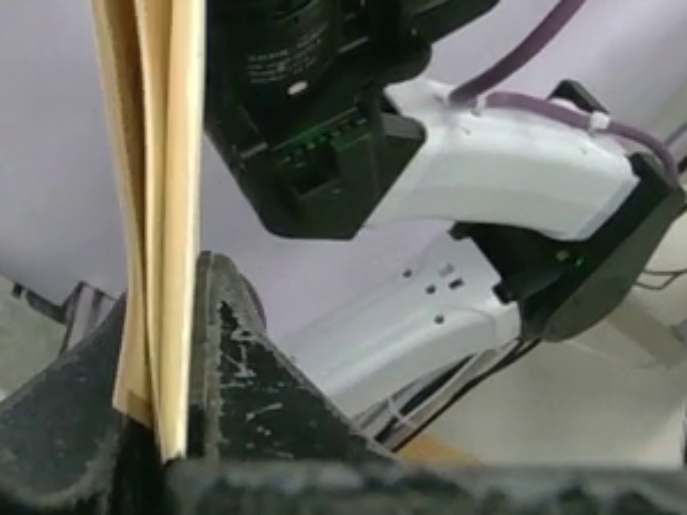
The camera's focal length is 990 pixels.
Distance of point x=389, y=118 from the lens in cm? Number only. 39.2
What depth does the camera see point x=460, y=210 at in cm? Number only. 46.2
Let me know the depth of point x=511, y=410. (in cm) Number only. 115.2
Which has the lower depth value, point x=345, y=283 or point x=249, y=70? point x=249, y=70
